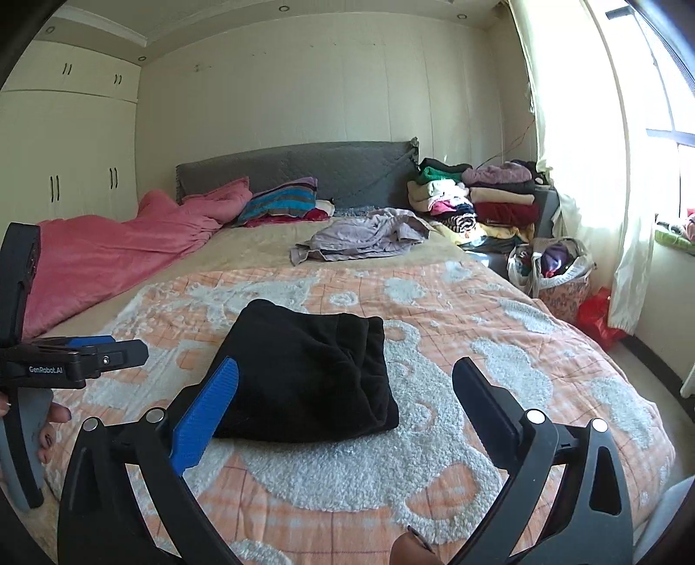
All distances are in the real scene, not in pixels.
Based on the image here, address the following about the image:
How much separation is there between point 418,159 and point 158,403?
244.9cm

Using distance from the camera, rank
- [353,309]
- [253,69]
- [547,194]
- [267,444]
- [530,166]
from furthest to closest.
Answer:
[253,69]
[530,166]
[547,194]
[353,309]
[267,444]

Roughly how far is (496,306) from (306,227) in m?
1.246

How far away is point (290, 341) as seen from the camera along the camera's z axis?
1.042ft

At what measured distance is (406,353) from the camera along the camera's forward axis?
367mm

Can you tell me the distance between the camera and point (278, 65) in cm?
180.5

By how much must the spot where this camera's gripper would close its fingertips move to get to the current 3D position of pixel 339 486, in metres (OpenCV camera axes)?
(-0.006, 0.137, 0.053)

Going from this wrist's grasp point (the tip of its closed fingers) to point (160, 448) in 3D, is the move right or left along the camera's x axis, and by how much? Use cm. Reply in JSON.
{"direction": "left", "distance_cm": 5.2}

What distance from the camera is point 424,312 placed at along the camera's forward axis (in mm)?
473

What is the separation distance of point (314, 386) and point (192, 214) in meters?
1.505

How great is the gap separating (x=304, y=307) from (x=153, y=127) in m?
3.007

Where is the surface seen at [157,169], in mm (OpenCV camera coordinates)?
(-1976, -1223, 2089)

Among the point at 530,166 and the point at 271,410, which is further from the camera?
the point at 530,166

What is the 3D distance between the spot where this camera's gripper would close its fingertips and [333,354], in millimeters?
159

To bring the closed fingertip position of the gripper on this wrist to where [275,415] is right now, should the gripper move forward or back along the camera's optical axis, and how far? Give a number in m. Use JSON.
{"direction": "forward", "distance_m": 0.083}

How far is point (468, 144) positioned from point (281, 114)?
177.0cm

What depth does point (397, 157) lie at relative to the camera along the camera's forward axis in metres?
1.970

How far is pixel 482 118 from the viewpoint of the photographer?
1979mm

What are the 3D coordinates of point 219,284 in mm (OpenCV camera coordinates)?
(-342, -3, 667)

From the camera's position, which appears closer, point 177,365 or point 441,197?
point 177,365

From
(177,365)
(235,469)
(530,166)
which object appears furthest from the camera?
(530,166)

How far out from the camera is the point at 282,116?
2.003 metres

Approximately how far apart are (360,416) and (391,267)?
56.9cm

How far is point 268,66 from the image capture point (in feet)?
5.909

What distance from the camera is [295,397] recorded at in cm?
22.6

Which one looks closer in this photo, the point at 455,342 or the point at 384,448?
the point at 384,448

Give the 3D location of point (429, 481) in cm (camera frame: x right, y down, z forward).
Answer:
(7.2, 17.0, 17.6)
